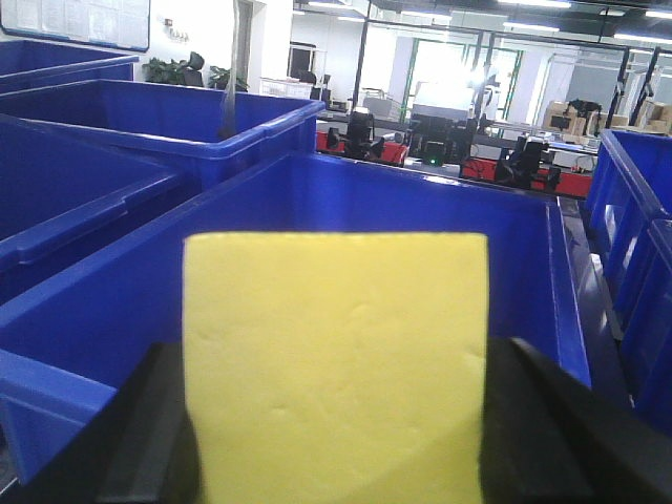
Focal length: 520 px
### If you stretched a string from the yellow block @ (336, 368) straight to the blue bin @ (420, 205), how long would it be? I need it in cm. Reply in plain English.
It's about 62.8 cm.

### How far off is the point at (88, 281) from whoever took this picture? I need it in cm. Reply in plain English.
Its depth is about 37.6 cm.

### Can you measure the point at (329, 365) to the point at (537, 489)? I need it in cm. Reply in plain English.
3.5 cm

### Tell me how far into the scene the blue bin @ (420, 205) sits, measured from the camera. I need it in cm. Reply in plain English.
I'd say 70.1 cm.

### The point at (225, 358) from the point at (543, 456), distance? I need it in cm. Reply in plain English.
Around 5.0 cm.

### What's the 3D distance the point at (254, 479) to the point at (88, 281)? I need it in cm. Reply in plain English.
Roughly 33.2 cm.

